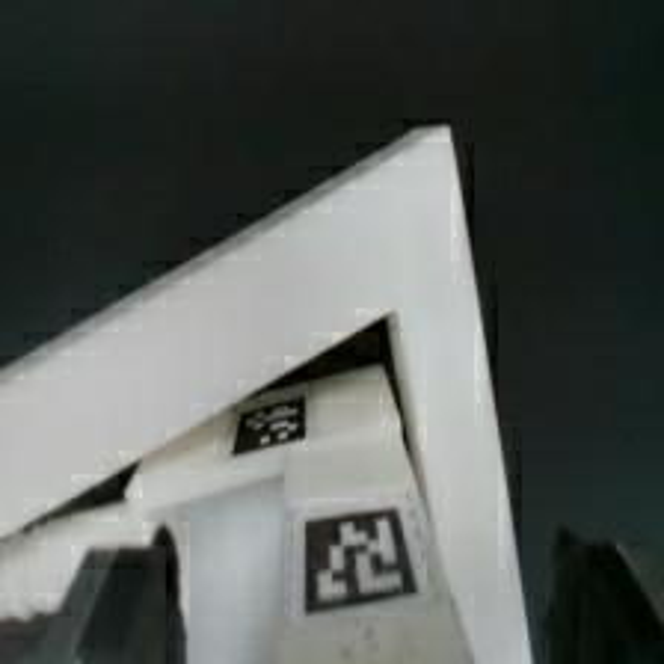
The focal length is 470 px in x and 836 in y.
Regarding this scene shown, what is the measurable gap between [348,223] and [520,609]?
0.248 feet

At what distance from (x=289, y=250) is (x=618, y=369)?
0.112 meters

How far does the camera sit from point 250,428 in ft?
0.429

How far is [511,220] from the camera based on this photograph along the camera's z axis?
0.145 metres

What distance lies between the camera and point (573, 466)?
157mm

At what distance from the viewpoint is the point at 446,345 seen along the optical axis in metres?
0.118

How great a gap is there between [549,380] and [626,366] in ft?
0.084

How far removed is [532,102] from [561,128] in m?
0.011

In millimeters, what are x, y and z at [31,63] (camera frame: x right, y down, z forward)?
(-86, -41, 131)

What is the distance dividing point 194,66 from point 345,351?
0.211 ft

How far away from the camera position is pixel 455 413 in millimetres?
121

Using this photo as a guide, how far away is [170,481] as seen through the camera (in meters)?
0.119

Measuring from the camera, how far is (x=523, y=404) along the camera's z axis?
0.502ft

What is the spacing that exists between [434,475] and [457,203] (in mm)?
40

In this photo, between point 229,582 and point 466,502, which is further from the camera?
point 229,582

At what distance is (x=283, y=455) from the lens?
0.391 feet

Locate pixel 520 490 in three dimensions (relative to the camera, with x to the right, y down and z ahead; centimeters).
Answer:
(6.1, 3.1, 15.7)

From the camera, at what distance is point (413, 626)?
0.248 feet

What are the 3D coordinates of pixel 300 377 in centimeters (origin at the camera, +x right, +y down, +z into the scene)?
(-1.1, 0.9, 14.6)

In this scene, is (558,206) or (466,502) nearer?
(466,502)
